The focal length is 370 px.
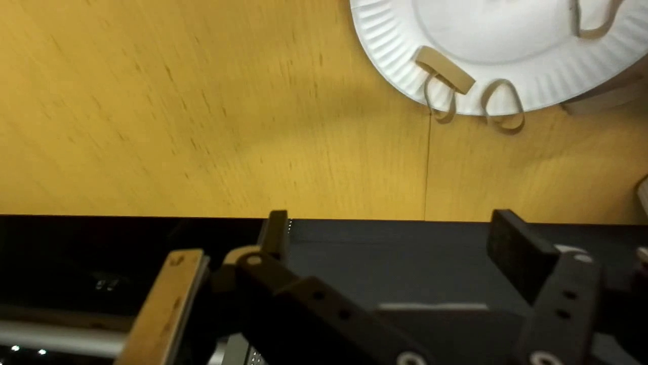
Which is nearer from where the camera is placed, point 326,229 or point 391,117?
point 391,117

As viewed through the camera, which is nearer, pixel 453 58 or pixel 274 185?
pixel 453 58

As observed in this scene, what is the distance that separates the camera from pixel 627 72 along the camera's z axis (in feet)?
0.965

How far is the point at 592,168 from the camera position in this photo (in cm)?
37.3

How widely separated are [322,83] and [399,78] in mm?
73

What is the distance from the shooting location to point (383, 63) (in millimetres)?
309

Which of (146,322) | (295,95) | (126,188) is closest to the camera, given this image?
(146,322)

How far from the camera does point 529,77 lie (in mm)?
306

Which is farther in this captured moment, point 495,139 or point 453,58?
point 495,139

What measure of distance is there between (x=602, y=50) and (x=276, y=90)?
269 millimetres

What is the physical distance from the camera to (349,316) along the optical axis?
84 millimetres

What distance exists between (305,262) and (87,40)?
36.4cm

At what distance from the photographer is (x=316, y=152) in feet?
1.369

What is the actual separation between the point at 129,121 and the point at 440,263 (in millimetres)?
417

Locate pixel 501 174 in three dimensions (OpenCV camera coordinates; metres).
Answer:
(0.191, -0.009, 0.397)

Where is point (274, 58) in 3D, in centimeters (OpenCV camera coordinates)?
(-4.4, -11.3, 33.8)

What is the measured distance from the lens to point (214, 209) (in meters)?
0.532

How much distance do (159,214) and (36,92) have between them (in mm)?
223

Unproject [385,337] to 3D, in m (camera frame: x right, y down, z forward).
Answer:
(0.012, 0.031, 0.074)

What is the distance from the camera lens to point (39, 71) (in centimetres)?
39.0

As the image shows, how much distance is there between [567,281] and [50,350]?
2.297 ft

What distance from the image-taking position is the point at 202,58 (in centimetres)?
35.0

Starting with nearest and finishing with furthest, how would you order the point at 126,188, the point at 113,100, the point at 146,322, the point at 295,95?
1. the point at 146,322
2. the point at 295,95
3. the point at 113,100
4. the point at 126,188
